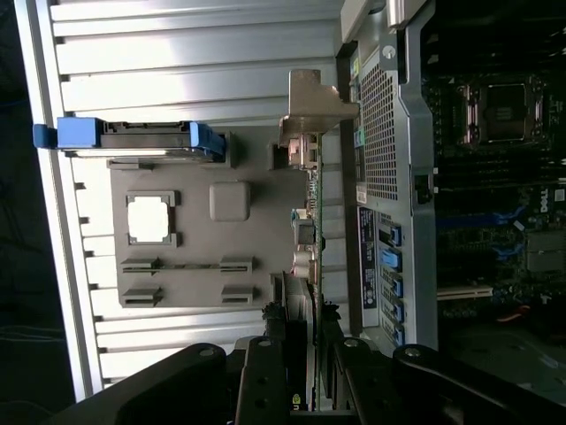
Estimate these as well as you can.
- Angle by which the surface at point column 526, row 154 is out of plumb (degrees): 88 deg
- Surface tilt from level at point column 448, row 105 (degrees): 2 deg
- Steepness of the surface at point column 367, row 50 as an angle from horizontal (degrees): 84 deg
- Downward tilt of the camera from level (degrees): 84 deg
